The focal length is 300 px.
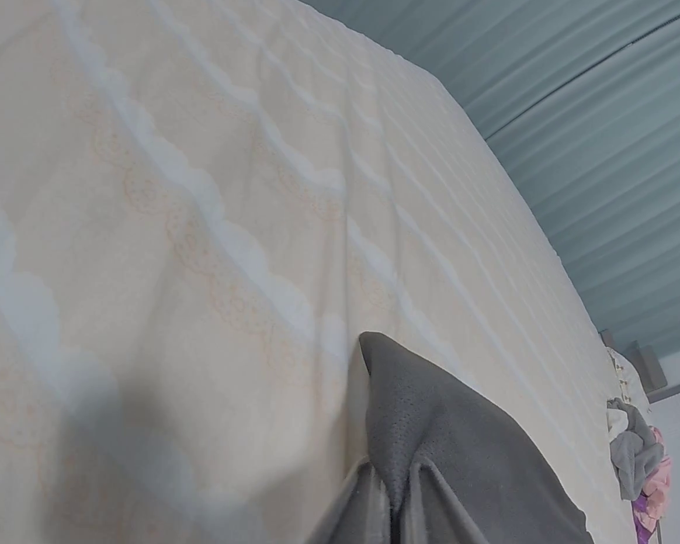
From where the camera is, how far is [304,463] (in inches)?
3.62

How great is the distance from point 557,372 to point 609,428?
350 mm

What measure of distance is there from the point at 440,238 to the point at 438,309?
0.287ft

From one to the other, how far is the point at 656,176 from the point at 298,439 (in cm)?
175.5

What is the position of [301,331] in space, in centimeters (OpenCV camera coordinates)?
(-1.5, 2.3, 11.7)

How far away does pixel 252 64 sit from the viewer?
0.195m

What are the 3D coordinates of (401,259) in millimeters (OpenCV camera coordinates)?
(40, -9, 197)

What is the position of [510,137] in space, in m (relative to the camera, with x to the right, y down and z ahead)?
(0.775, -0.659, 1.234)

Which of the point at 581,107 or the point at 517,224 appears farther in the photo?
the point at 581,107

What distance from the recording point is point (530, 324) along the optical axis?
33.9 cm

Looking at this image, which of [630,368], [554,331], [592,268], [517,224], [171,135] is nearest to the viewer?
[171,135]

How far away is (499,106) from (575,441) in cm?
142.9

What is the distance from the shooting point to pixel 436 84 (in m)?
0.925

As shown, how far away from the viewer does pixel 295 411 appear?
0.099m

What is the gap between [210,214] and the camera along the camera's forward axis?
11.8 cm

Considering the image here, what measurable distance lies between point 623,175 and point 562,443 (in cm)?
146.8

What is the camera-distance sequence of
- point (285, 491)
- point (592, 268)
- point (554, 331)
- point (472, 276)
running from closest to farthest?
point (285, 491) < point (472, 276) < point (554, 331) < point (592, 268)

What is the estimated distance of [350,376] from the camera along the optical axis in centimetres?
12.3

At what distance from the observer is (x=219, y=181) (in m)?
0.128

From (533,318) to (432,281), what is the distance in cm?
25.7

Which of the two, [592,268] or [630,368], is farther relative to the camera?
[592,268]

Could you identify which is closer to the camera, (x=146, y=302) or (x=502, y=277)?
(x=146, y=302)

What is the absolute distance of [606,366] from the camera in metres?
0.823
